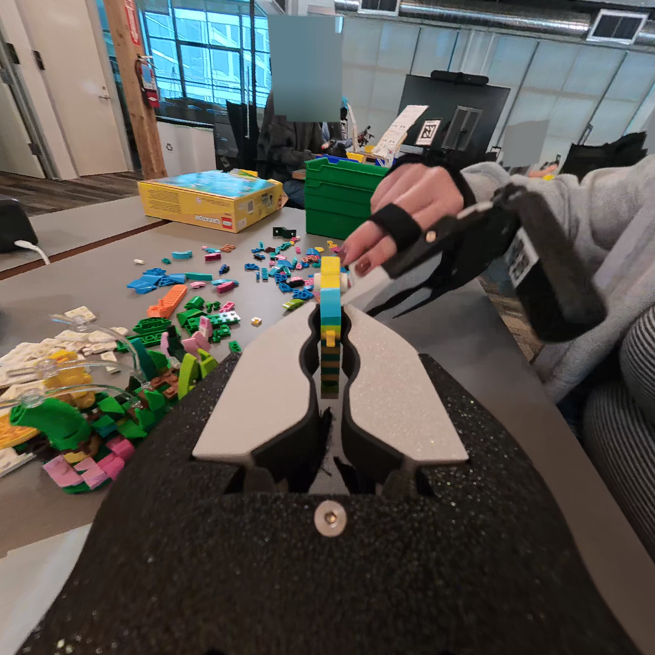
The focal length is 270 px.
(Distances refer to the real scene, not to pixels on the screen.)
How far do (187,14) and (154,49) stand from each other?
726mm

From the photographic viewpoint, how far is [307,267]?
1.428 ft

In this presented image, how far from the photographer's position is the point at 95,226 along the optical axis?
0.46 meters

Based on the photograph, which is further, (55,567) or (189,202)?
(189,202)

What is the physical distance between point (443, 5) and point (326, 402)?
22.908 feet

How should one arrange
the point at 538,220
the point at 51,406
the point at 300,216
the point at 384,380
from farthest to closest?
1. the point at 300,216
2. the point at 538,220
3. the point at 51,406
4. the point at 384,380

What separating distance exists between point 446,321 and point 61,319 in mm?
408

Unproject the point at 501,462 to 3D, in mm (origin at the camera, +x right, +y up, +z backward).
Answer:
(40, -31, -62)

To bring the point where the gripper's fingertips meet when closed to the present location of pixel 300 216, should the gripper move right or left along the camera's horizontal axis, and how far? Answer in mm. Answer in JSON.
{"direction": "left", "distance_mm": 69}

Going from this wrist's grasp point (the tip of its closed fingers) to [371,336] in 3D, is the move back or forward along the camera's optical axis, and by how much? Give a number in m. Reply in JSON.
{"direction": "back", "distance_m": 0.041}

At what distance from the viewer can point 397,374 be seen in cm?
8.7

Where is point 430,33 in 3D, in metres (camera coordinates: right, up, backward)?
(1.865, 5.347, -4.999)

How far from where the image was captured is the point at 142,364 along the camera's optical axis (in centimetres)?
19.1

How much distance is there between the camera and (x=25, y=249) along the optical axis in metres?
0.36

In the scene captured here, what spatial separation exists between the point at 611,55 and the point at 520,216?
780.2 cm

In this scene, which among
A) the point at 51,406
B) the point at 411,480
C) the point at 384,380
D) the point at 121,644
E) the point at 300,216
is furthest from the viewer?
the point at 300,216

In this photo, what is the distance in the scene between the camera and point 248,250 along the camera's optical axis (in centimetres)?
46.1

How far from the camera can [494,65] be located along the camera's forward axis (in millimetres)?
4980

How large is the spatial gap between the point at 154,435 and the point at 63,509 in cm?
13.7

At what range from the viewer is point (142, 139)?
2908 millimetres

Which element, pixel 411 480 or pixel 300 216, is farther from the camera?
pixel 300 216

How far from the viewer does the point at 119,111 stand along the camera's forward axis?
388.8 centimetres

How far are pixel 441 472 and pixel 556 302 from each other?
0.564ft

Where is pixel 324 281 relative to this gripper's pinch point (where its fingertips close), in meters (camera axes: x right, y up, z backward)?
(-0.001, 0.009, 0.032)

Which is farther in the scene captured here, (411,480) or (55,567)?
(55,567)

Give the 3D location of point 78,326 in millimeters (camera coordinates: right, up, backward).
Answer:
(-228, 1, -252)

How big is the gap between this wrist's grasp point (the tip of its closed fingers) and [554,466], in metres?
0.21
